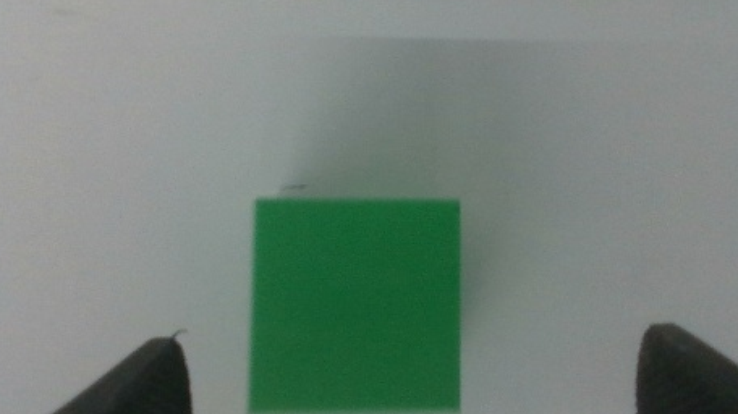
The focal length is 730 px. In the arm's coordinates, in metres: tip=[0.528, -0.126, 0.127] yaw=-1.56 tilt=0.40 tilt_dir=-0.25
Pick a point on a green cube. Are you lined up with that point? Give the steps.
Green cube: pixel (355, 306)
Where the gripper would land: (382, 337)
Gap right in the image ≈ -0.006 m
Gap up in the image ≈ 0.008 m
Image right, in the arm's axes = (cos(yaw), sin(yaw)) = (cos(-1.56), sin(-1.56)) = (0.011, -1.000)
Image up, in the arm's axes = (-sin(yaw), cos(yaw)) = (1.000, 0.011)
Move = gap right × image right + gap up × image up = -0.006 × (0.011, -1.000) + 0.008 × (1.000, 0.011) = (0.008, 0.006) m
Goal = tip + move = (0.528, -0.126) + (0.008, 0.006) = (0.536, -0.120) m
Distance to move = √(0.008² + 0.006²) = 0.010 m
Lined up (within 0.02 m)? 0.010 < 0.02, so yes
